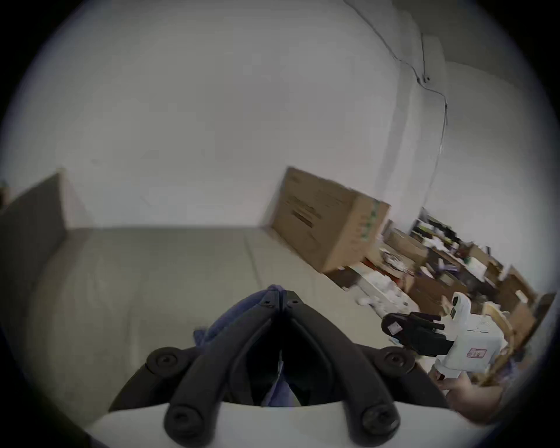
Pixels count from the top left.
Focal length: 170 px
Give the range difference of the spot at pixel x=298, y=193 relative to the spot at pixel x=188, y=193. Answer: about 21.4 centimetres
How much distance lies between the spot at pixel x=188, y=193 and the spot at pixel x=298, y=193, point to point? Answer: about 69.6 centimetres
From this vantage point, how far off is the spot at pixel x=401, y=258? Answer: about 130.1 centimetres
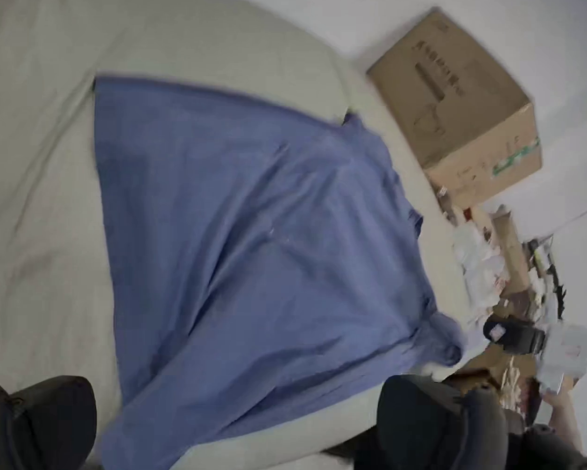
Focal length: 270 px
Give the range difference of the spot at pixel x=193, y=45 relative to the spot at pixel x=371, y=397. Answer: about 5.8 centimetres
How much distance lies between the spot at pixel x=371, y=397 and the spot at pixel x=276, y=155, point to point? Answer: about 34.8 centimetres
From this vantage point, how far off is the spot at pixel x=38, y=366? Answer: about 10.8 centimetres
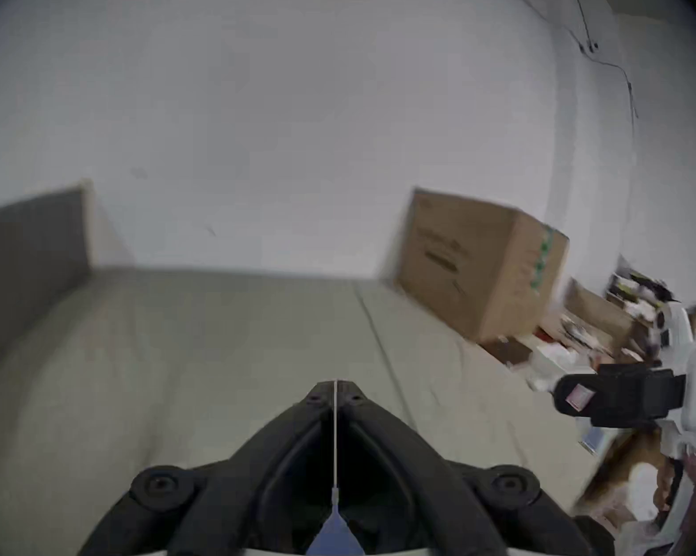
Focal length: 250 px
Give the range difference of the spot at pixel x=454, y=207 relative to the spot at pixel x=153, y=395. Answer: about 62.4 centimetres
How much distance lies between the spot at pixel x=153, y=395 and the spot at pixel x=406, y=105, point to point? Answer: about 141.7 centimetres
From this vantage point, how far off is the spot at pixel x=406, y=105? Answer: about 101.6 centimetres
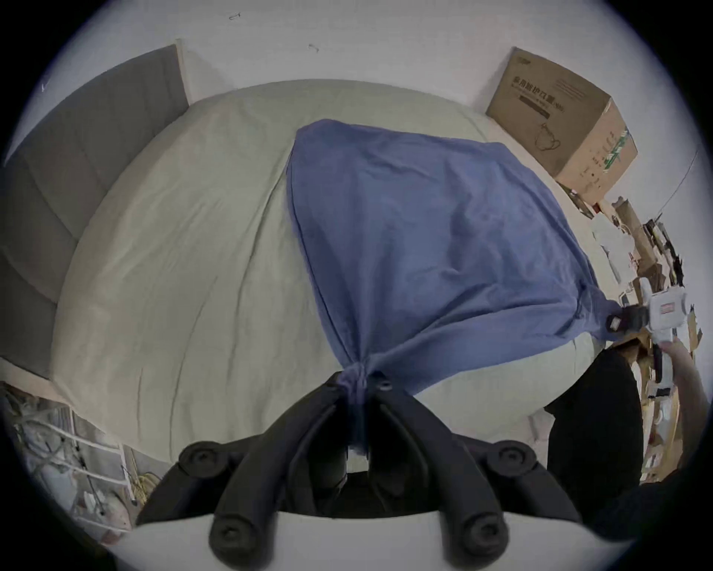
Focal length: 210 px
Give the range difference of the spot at pixel x=513, y=136 relative to the spot at pixel x=414, y=140. Answer: about 29.7 centimetres
How much distance lies between the spot at pixel x=244, y=321 and the spot at pixel x=284, y=113, point to point? Answer: about 49.8 centimetres
From this vantage point, how far off is the spot at pixel x=347, y=124? Answer: about 33.3 centimetres
